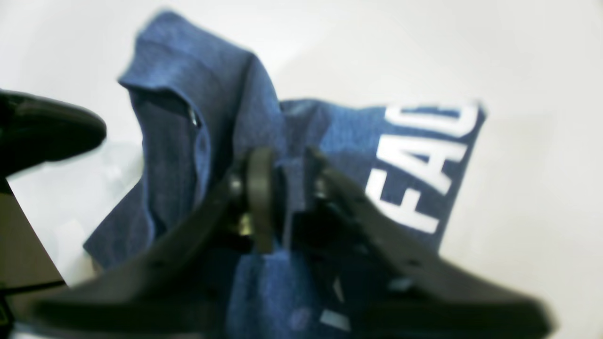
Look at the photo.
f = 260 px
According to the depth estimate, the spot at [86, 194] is 245 millimetres from the camera.
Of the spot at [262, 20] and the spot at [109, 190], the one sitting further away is the spot at [109, 190].
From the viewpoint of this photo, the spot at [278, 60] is 199 millimetres away.
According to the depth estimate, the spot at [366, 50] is 180 millimetres from the camera.
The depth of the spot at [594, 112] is 142 millimetres.
